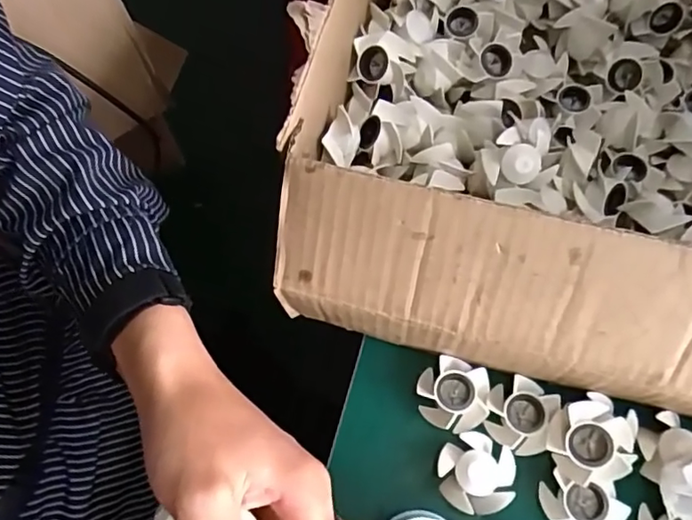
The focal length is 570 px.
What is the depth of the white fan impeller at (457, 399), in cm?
35.4
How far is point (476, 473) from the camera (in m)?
0.328
